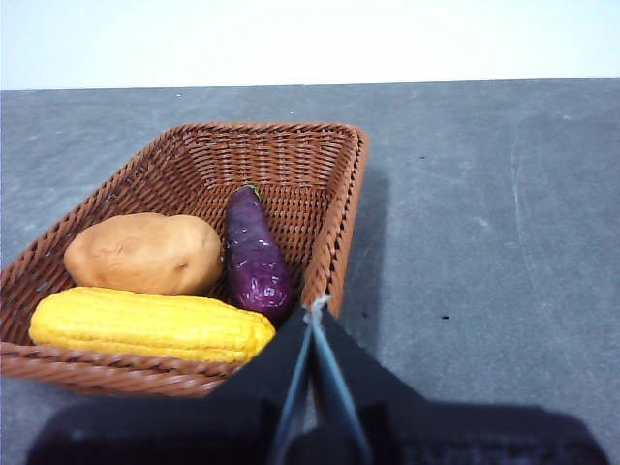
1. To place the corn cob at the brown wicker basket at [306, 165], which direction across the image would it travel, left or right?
right
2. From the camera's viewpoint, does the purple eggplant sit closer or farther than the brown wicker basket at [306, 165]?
closer
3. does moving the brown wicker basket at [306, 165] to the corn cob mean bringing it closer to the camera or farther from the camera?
closer
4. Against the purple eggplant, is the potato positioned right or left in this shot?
left
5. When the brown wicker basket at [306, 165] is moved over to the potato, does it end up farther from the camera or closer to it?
closer
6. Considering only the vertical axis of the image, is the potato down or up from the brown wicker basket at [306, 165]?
down
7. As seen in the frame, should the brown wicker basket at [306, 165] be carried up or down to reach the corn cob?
down
